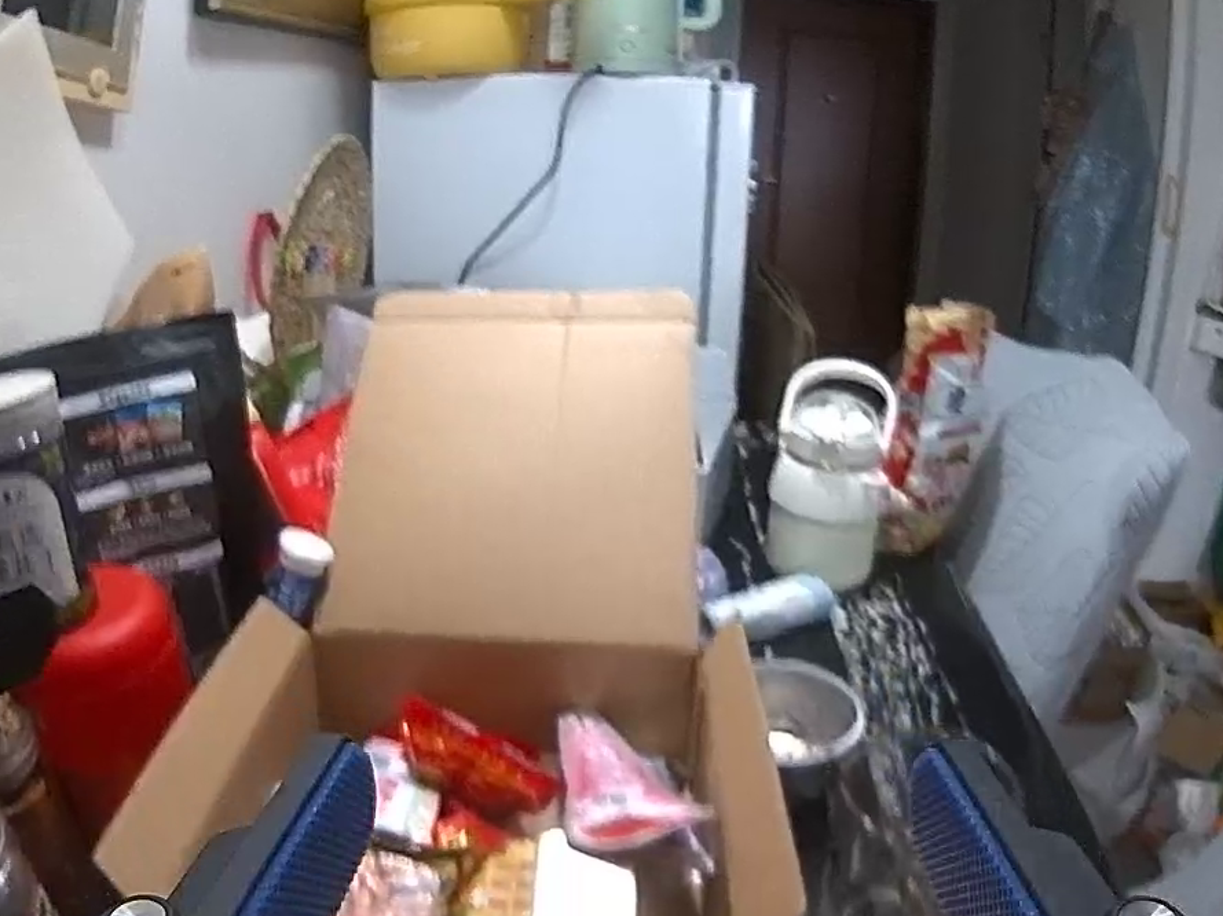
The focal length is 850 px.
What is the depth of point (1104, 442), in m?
0.692
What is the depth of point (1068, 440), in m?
0.747
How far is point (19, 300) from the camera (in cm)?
47.0
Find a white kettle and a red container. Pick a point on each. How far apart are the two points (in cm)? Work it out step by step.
White kettle: pixel (824, 490), depth ≈ 67.8 cm
Red container: pixel (113, 682), depth ≈ 34.6 cm
Offset across the image ≈ 41.5 cm
Depth offset = 67.8 - 34.6 = 33.2 cm
Total distance = √(offset across the image² + depth offset²) = √(41.5² + 33.2²) = 53.1 cm
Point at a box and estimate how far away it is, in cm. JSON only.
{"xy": [519, 502], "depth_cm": 51.4}
